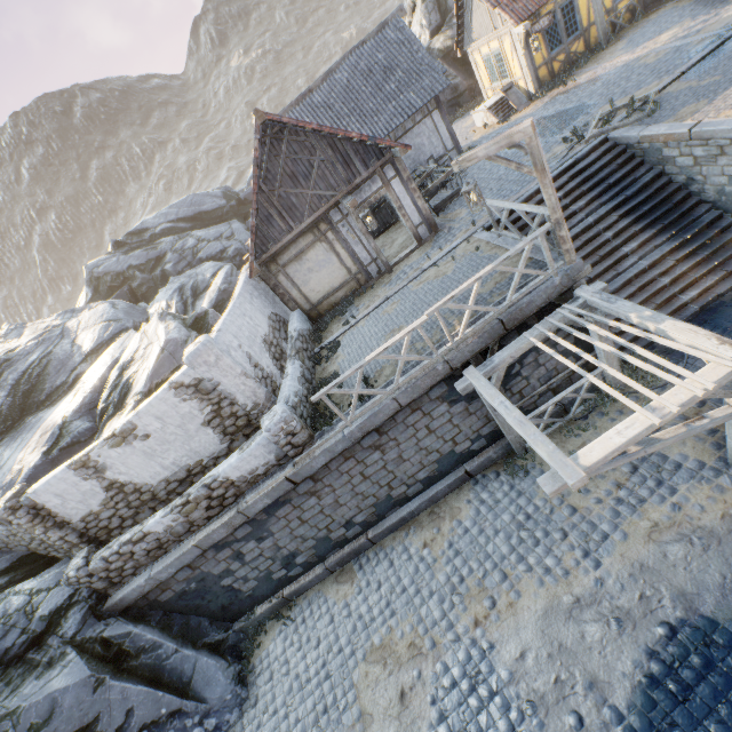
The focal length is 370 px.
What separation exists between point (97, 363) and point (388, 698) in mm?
16987

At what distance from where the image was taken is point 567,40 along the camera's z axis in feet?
52.8

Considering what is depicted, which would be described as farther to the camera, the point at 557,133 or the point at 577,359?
the point at 557,133

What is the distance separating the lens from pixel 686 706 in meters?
5.20

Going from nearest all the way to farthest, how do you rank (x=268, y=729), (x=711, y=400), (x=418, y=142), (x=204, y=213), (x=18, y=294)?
(x=711, y=400), (x=268, y=729), (x=418, y=142), (x=204, y=213), (x=18, y=294)

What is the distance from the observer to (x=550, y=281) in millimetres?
7820

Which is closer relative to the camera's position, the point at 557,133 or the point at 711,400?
the point at 711,400

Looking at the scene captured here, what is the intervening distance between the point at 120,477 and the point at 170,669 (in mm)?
4757

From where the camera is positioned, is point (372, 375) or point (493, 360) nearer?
point (493, 360)

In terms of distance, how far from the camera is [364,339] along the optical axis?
10828 mm

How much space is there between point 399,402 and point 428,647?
5.05 meters

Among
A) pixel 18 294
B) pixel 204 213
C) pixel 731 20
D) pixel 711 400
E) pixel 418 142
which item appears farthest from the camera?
pixel 18 294

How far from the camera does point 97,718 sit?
25.5 ft

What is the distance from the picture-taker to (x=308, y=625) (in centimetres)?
937

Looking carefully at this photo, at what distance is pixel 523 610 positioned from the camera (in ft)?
23.0

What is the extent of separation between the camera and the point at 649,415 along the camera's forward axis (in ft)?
16.7

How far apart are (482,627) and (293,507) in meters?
4.83

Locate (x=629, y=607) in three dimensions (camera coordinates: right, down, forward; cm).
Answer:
(447, 410, 620)

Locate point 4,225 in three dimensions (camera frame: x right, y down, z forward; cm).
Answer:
(-7678, -2972, 7762)

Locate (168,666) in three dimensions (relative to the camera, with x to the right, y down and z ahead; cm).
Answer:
(-475, 723, 881)

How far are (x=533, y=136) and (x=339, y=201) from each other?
6.65m

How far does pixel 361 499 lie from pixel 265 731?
5368 mm

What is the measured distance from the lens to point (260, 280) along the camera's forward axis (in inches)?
495
